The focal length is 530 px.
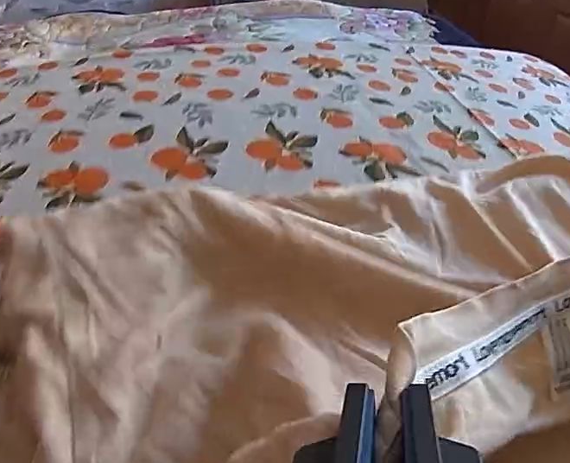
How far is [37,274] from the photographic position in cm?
19.8

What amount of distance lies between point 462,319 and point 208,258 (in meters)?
0.104

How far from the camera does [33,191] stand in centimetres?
29.4

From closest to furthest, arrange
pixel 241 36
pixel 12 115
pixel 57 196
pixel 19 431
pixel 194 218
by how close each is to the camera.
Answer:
pixel 19 431
pixel 194 218
pixel 57 196
pixel 12 115
pixel 241 36

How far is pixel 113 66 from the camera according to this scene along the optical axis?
0.436m

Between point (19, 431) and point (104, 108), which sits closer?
point (19, 431)

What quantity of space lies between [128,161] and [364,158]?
15.2cm

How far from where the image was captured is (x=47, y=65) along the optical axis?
1.436 feet

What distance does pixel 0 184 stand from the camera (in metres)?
0.298

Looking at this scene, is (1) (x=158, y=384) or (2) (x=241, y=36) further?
(2) (x=241, y=36)

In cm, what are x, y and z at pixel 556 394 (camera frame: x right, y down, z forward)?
(8.6, 5.2, 14.9)

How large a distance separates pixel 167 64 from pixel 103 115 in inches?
3.96

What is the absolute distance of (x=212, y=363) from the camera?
0.187 meters

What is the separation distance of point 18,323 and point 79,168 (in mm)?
152

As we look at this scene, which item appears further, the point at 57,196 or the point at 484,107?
the point at 484,107

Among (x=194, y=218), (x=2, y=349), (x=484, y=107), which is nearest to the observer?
(x=2, y=349)

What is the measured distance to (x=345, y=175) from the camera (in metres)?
0.326

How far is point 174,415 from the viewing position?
17.3cm

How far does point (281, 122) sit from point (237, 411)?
0.799 feet

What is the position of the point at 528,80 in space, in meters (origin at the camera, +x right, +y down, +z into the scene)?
(0.253, -0.167, 0.513)

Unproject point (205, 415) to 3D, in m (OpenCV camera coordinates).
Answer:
(-0.029, 0.061, 0.172)

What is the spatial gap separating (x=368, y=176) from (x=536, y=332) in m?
0.184

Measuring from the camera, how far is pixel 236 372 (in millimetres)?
183
